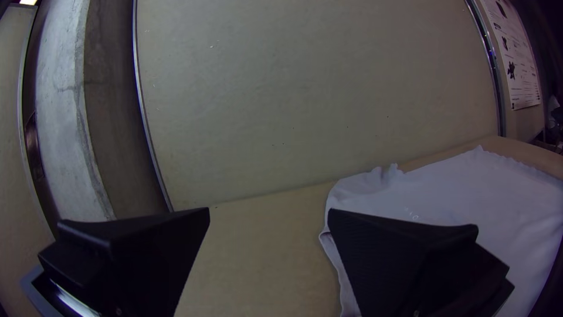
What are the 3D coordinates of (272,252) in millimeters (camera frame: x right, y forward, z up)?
(7, 309, -149)

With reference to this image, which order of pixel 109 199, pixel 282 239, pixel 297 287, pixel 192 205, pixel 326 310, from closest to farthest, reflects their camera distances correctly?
pixel 326 310
pixel 297 287
pixel 282 239
pixel 109 199
pixel 192 205

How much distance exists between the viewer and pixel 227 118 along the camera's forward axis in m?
0.562

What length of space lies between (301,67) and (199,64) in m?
0.300

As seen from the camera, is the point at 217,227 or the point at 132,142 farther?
the point at 132,142

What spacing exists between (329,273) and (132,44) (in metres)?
0.863

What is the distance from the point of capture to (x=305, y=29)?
0.492 m

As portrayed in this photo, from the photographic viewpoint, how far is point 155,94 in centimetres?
55.5

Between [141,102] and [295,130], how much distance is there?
0.511 m

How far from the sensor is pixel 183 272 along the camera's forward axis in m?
0.071

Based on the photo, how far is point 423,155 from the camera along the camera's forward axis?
1.763ft

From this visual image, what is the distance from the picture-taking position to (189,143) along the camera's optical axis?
58.4cm

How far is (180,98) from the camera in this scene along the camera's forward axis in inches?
21.85

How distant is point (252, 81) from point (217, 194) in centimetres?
35.2

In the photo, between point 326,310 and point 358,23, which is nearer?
point 326,310

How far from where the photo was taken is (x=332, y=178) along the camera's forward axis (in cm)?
58.1

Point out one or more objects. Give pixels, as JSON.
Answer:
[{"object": "shirt", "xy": [468, 187]}]

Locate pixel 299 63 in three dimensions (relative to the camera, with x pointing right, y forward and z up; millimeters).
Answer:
(85, 517, 274)
